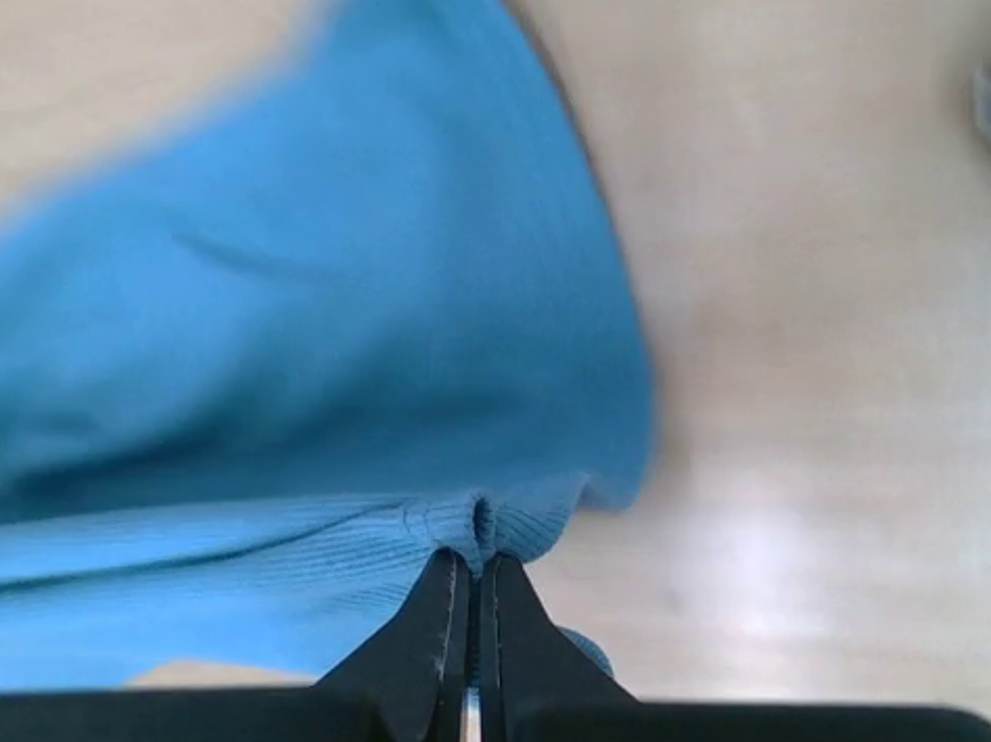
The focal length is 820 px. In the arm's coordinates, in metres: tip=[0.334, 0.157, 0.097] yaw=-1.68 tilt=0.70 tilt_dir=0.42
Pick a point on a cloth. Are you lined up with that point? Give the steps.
Cloth: pixel (314, 343)
Spot straight below the gripper: (604, 452)
Error right in the image ≈ -0.094 m
Error up in the image ≈ 0.024 m
Image right, in the arm's axes = (cos(yaw), sin(yaw)) = (cos(-1.68), sin(-1.68)) = (-0.109, -0.994)
Image up, in the arm's axes = (-sin(yaw), cos(yaw)) = (0.994, -0.109)
Move = error right * image right + error up * image up = -0.094 * (-0.109, -0.994) + 0.024 * (0.994, -0.109) = (0.034, 0.091) m
New position = tip + move = (0.334, 0.157) + (0.034, 0.091) = (0.368, 0.248) m
Distance to move = sqrt(0.034^2 + 0.091^2) = 0.097 m
Lined up (within 0.02 m)? 0.097 >= 0.02, so no
